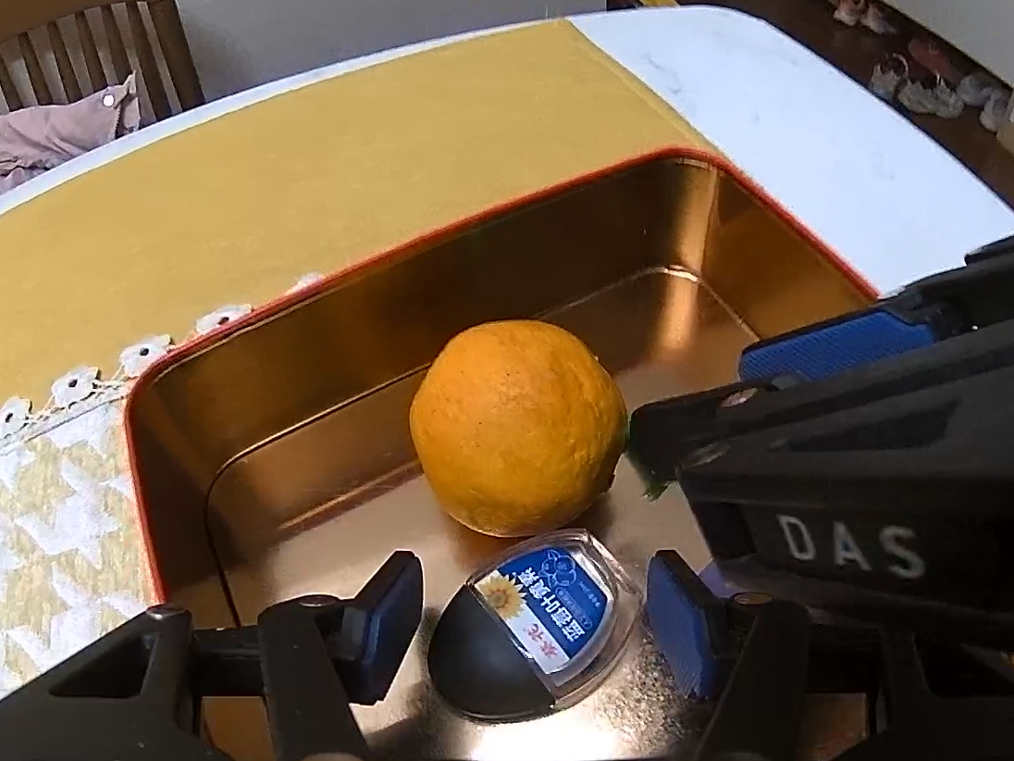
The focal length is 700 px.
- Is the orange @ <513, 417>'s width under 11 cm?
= Yes
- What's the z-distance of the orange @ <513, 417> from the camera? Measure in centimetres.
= 15.3
